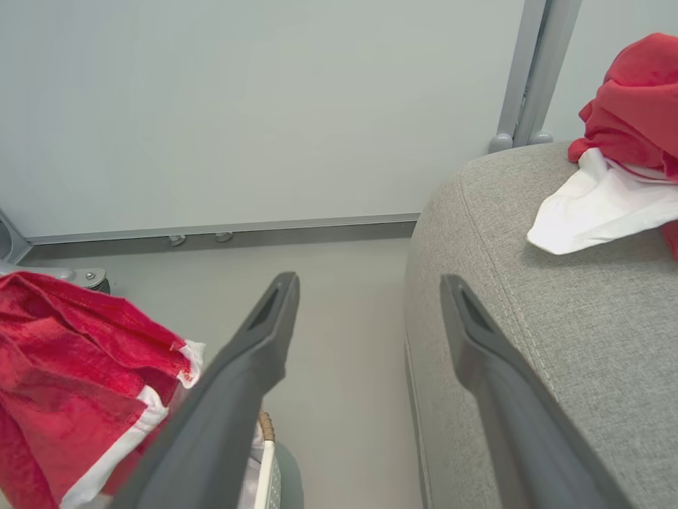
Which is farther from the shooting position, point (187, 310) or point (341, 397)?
point (187, 310)

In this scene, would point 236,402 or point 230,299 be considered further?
point 230,299

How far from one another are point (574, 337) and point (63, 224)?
0.878 meters

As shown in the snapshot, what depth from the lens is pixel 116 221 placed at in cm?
72.1

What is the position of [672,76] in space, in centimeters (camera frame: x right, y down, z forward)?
(19.9, -10.7, 19.3)

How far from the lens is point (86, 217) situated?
716mm

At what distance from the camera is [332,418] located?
0.500m

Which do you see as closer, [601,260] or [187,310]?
[601,260]

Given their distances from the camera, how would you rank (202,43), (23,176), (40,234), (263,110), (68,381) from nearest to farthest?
(68,381)
(202,43)
(263,110)
(23,176)
(40,234)

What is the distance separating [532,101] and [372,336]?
470 millimetres

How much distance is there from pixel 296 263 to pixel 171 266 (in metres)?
0.269

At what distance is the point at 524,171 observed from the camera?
0.990 ft

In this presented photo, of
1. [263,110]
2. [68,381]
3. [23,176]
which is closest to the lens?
[68,381]

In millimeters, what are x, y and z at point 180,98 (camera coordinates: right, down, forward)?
(-247, -245, 560)

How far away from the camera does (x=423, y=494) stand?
0.420 metres

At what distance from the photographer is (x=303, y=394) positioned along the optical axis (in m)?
0.530

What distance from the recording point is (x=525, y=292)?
0.728 feet

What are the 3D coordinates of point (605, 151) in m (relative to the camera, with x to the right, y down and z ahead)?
(0.205, -0.079, 0.258)

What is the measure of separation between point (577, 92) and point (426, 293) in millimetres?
485

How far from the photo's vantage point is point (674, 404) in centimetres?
14.8

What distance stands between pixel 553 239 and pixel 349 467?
0.385 m

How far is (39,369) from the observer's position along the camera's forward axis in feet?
0.637

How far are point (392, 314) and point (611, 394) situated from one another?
18.20 inches
